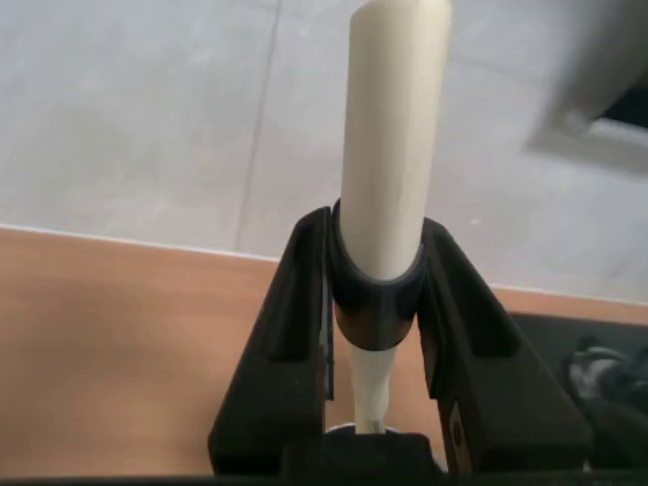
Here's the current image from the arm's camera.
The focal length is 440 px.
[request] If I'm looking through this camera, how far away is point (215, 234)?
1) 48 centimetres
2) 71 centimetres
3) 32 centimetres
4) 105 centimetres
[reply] 2) 71 centimetres
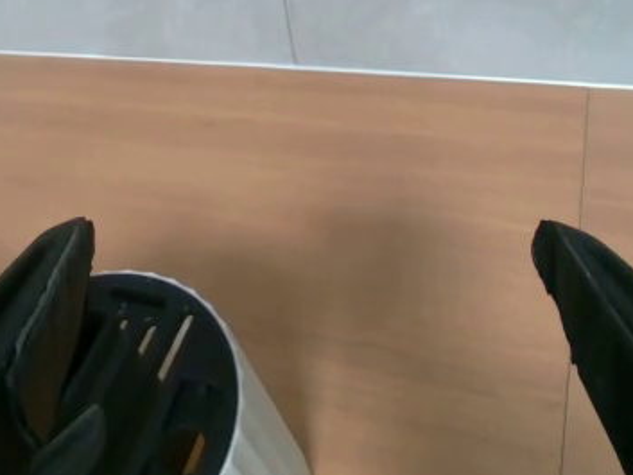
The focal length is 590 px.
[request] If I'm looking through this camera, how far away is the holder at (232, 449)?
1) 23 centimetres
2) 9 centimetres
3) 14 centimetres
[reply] 1) 23 centimetres
